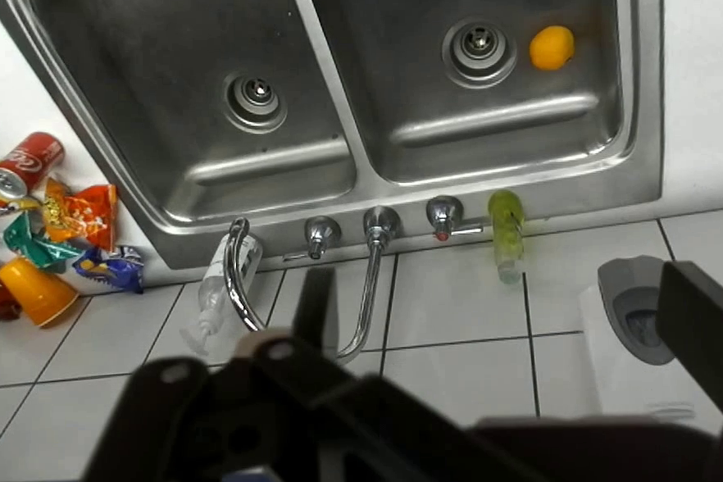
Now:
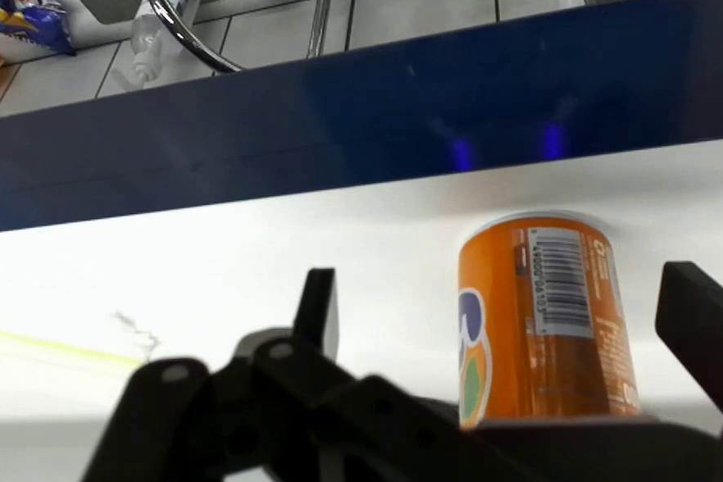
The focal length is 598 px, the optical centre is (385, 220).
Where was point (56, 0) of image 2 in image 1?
[136, 252]
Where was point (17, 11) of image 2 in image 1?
[102, 262]
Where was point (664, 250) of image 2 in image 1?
out of view
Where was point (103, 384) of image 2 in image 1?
out of view
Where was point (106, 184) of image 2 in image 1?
out of view
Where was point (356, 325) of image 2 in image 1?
out of view
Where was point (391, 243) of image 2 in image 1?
out of view
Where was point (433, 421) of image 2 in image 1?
on the gripper
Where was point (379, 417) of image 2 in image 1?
on the gripper
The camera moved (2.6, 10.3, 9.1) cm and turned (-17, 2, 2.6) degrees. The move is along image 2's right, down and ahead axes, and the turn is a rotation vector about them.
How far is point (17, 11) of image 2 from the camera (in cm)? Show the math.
In image 1: (102, 262)
Lens distortion: small
With the camera's turn undone = (102, 262) rotated by (17, -2, -2.6) degrees = (68, 95)
Shift in y = 95 − 11 = 84 px
Pixels from centre = 95 − 220 = -125 px
Depth = (focal length × move down − pixels from centre × move ahead) ÷ shift = (598 × 10.3 − (-125) × 9.1) ÷ 84 = (6159.4 − (-1137.5)) ÷ 84 = 7296.9 ÷ 84 = 86.9 cm
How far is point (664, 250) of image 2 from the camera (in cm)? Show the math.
In image 1: out of view, so can't triangulate
Estimated depth ≈ 22.7 cm
